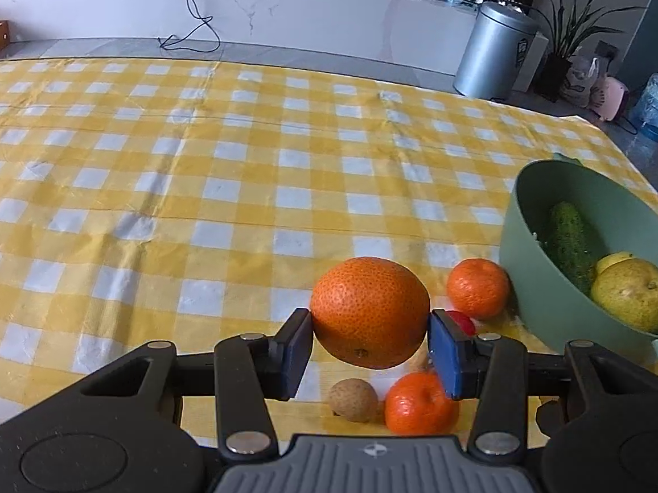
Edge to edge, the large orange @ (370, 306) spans 4.1cm.
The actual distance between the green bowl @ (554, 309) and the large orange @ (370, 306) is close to 17.1cm.
